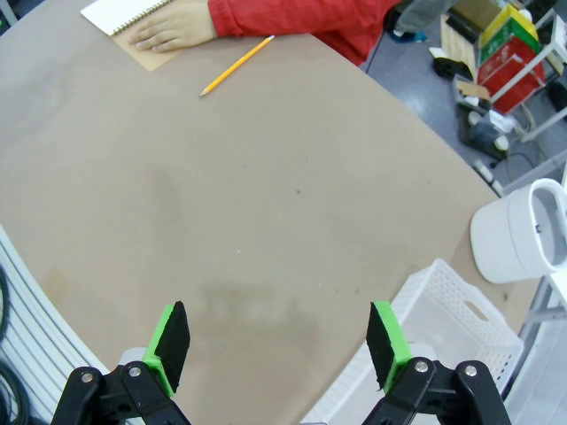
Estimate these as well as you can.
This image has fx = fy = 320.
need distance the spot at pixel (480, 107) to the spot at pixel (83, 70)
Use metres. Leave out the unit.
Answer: 2.012
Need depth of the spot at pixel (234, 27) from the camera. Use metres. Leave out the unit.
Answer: 0.448
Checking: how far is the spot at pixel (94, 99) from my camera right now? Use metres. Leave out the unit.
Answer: 0.422
